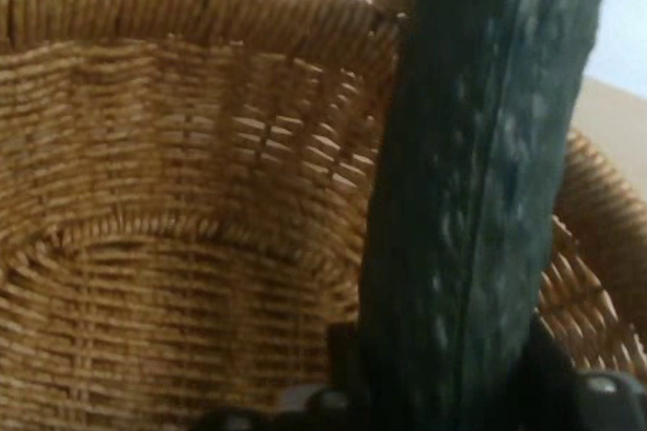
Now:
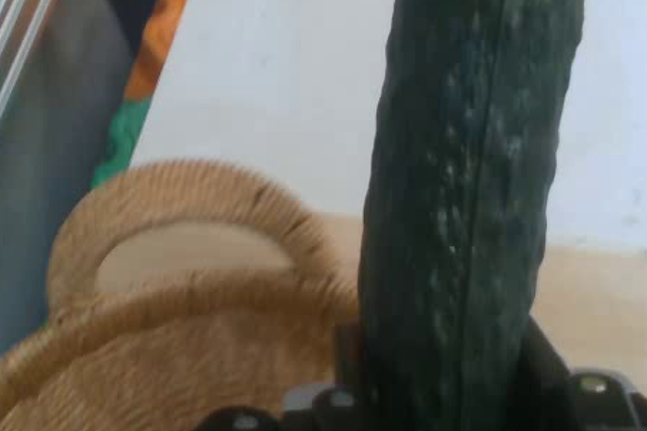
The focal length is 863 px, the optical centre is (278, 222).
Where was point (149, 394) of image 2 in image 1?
[77, 157]
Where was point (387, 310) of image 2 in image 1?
moved
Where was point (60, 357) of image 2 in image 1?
out of view
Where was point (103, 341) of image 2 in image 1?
[37, 50]
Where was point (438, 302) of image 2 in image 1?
moved
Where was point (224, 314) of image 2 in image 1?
[228, 60]
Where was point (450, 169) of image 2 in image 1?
moved
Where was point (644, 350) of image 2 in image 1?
out of view
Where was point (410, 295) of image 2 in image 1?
moved
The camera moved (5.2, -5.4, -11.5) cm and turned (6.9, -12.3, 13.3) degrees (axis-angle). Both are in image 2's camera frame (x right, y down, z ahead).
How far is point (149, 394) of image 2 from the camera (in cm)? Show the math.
Same point in image 1: (77, 157)
Lens distortion: small
With the camera's turn undone = (77, 157) rotated by (-6.9, 12.3, -13.3) degrees = (267, 286)
Parallax in x = 267 - 149 = 118 px
Pixels from centre = 267 - 278 = -11 px
Depth = (focal length * move right - pixels from centre * move ahead) / parallax = (863 * 5.2 - (-11) * (-11.5)) / 118 = (4487.6 - 126.5) / 118 = 4361.1 / 118 = 37.0 cm
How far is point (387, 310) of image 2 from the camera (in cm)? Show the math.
Same point in image 1: it moved, so can't triangulate
Estimated depth ~ 15.3 cm
